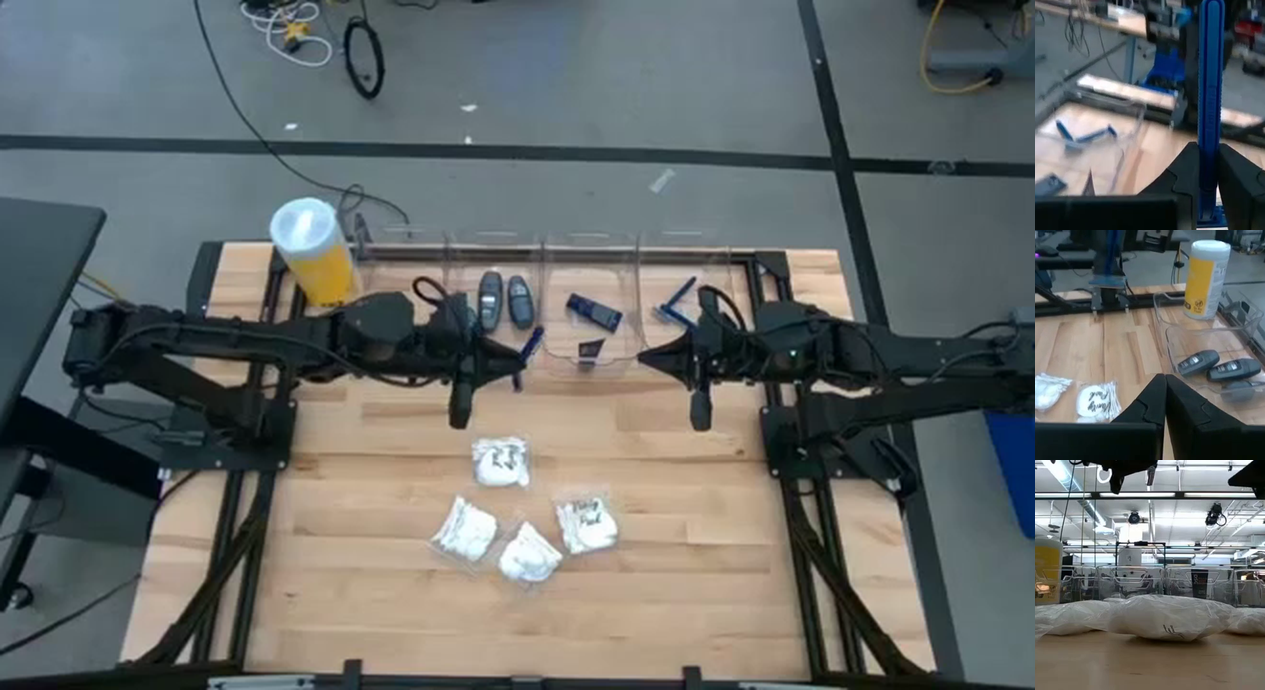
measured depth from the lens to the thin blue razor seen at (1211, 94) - 0.089 meters
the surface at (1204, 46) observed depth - 0.087 meters
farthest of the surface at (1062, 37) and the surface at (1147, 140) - the surface at (1062, 37)
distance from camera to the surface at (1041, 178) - 0.447 meters
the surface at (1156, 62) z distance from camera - 2.433 meters
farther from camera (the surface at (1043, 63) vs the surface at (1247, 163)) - the surface at (1043, 63)
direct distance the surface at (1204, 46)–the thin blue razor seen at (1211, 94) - 0.020 meters
